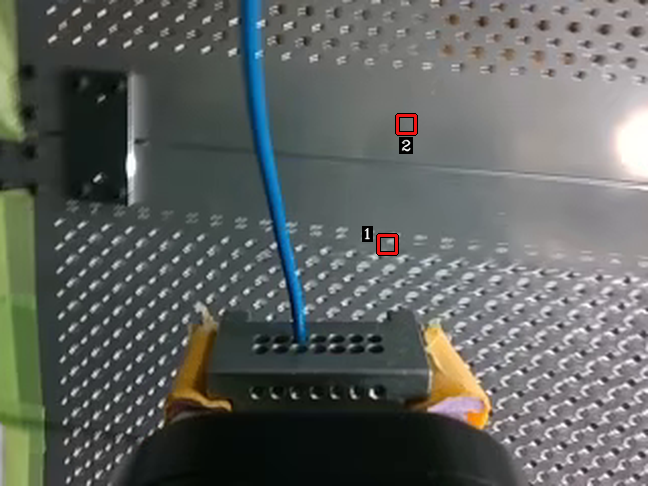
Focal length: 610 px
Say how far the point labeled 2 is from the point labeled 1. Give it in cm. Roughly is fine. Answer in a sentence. They're about 9 centimeters apart.
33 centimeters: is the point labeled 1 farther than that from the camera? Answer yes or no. Yes.
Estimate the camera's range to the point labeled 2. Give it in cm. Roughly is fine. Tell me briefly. Maybe 44 centimeters.
